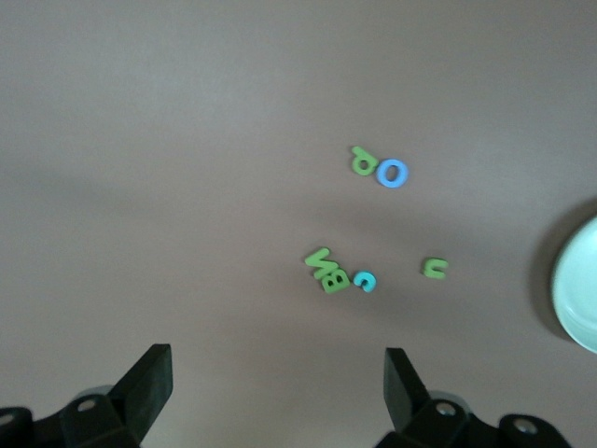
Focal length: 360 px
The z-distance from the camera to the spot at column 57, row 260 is 17.7 inches.
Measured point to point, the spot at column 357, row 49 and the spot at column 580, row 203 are 13.0 inches apart.
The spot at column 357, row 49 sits 15.7 inches from the camera.
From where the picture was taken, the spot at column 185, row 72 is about 15.8 inches away.
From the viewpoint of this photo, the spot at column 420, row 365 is 19.2 inches away.
